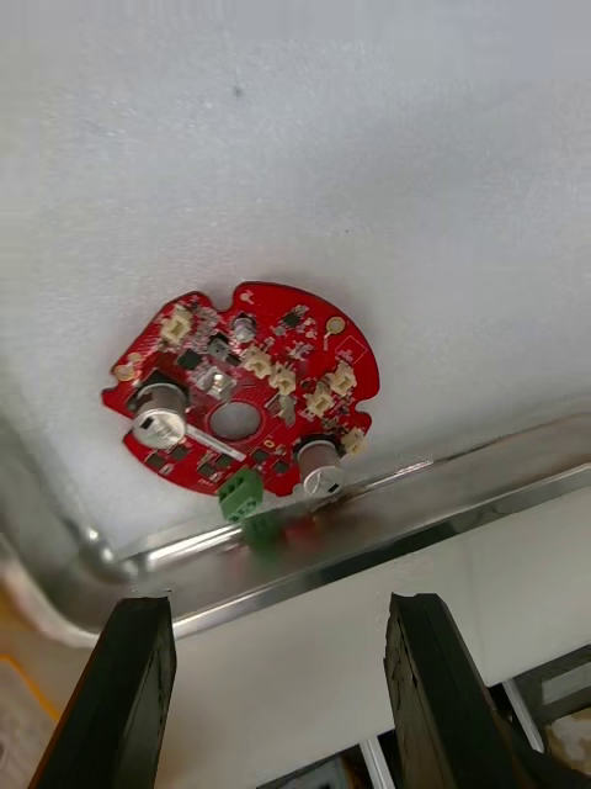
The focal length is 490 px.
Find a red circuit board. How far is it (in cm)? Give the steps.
Location: (308, 338)
Endpoints: (115, 386), (378, 390)
Size in pixels = sqrt((378 - 115)^2 + (390 - 386)^2) = 263 px
True size ≈ 9.1 cm
Distance from the camera = focal length * true size / size in pixels = 490 * 9.1 / 263 = 17.0 cm
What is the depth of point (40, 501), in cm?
17.1
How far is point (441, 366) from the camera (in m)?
0.19
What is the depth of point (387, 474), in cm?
20.7
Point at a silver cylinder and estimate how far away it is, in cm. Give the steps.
Location: (160, 414)
Endpoints: (159, 384), (159, 448)
Size in pixels = 448 - 384 = 64 px
True size ≈ 2.0 cm
Distance from the camera = focal length * true size / size in pixels = 490 * 2.0 / 64 = 15.3 cm
